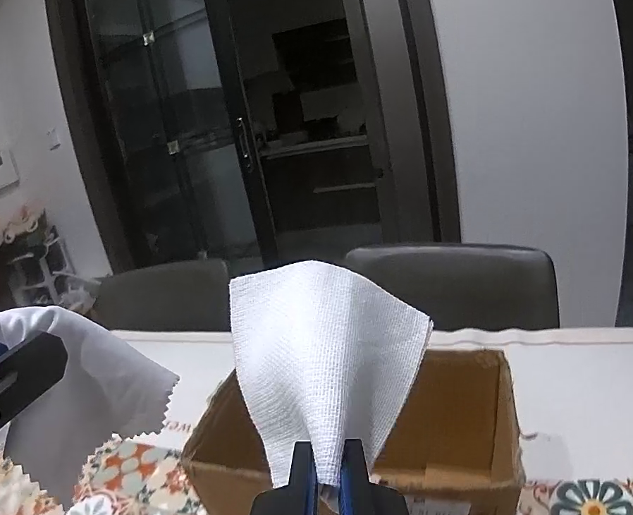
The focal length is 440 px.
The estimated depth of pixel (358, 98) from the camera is 348 cm.
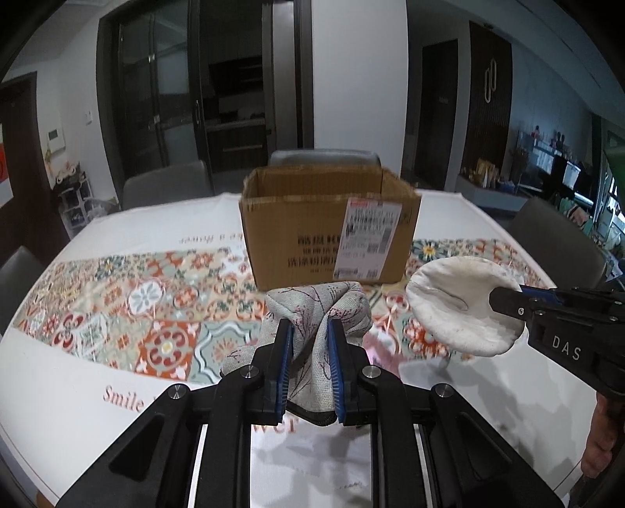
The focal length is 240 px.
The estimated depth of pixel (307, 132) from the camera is 129 cm.
